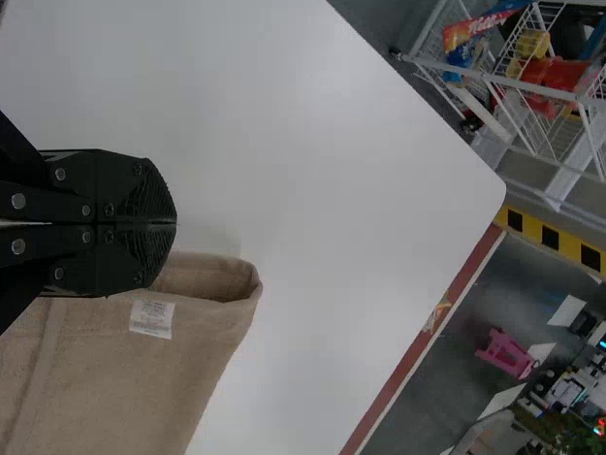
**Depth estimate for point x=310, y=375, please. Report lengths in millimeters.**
489

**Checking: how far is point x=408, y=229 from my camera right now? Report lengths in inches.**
17.9

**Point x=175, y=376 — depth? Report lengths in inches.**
13.3

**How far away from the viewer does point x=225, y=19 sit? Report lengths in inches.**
8.8

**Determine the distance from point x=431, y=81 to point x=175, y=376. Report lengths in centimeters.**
148.1

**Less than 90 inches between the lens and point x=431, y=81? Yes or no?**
Yes

